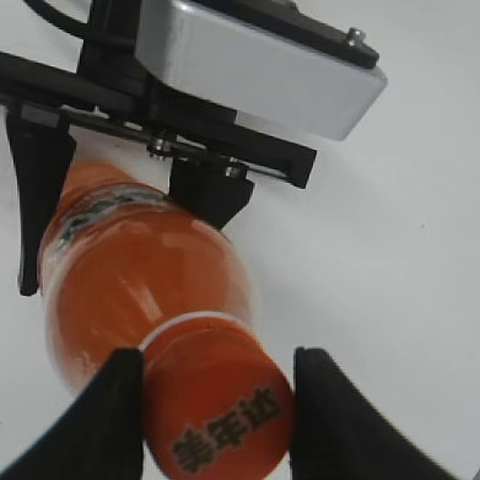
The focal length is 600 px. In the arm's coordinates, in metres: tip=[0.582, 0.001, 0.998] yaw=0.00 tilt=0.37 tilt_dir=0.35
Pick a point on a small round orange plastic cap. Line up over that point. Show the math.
Small round orange plastic cap: at (217, 424)
Spot straight below the gripper: (220, 398)
Gap right in the picture: about -0.005 m
Gap up in the picture: about 0.001 m
Picture right, in the arm's axes = (cos(yaw), sin(yaw)) = (cos(0.00), sin(0.00)) = (1.000, 0.000)
Picture up, in the arm's axes = (-sin(yaw), cos(yaw)) = (0.000, 1.000)
Move = gap right * picture right + gap up * picture up = -0.005 * (1.000, 0.000) + 0.001 * (0.000, 1.000) = (-0.005, 0.001) m
Goal = tip + move = (0.582, 0.001) + (-0.005, 0.001) = (0.577, 0.002) m
Distance to move = sqrt((-0.005)^2 + 0.001^2) = 0.005 m
Lined up already (within 0.02 m)? 0.005 < 0.02, so yes
